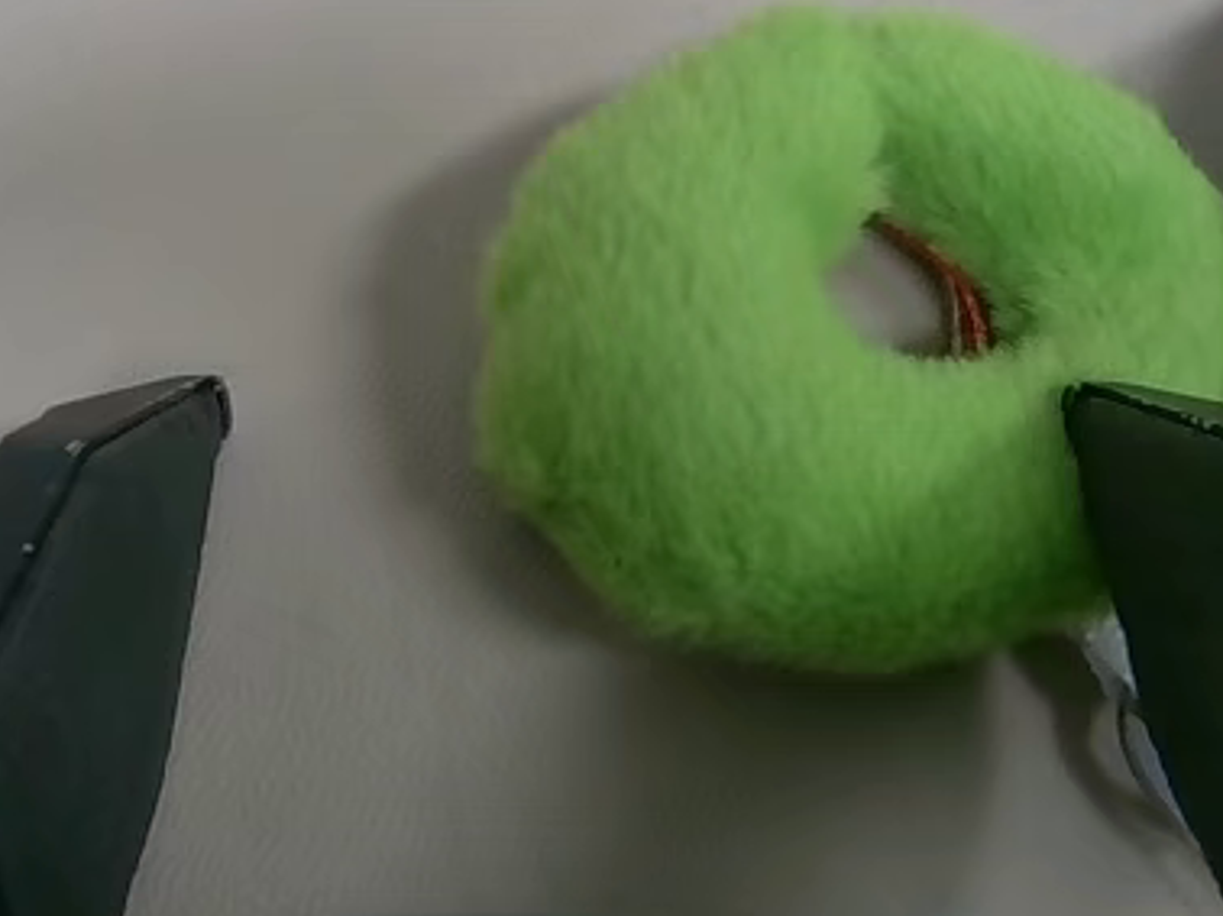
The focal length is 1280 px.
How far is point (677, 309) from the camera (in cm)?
9.1
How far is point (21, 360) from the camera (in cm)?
10.5
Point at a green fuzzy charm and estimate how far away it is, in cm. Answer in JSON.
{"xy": [787, 490], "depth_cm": 8.9}
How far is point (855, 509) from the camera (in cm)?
9.2
